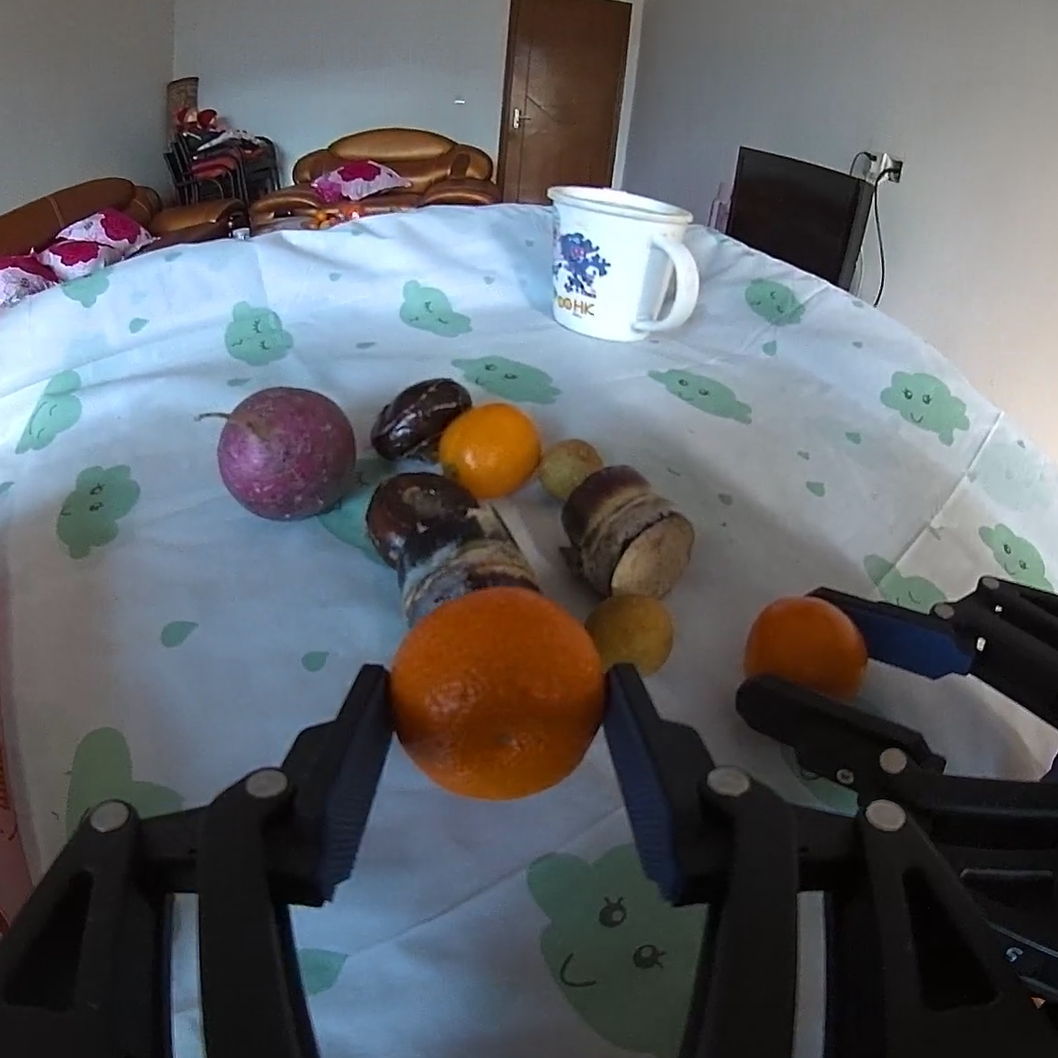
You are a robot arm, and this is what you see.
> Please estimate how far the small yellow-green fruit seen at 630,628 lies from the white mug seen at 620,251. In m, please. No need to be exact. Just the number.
0.26
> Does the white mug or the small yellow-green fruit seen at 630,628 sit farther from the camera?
white mug
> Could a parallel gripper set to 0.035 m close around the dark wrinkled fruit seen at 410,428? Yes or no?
Yes
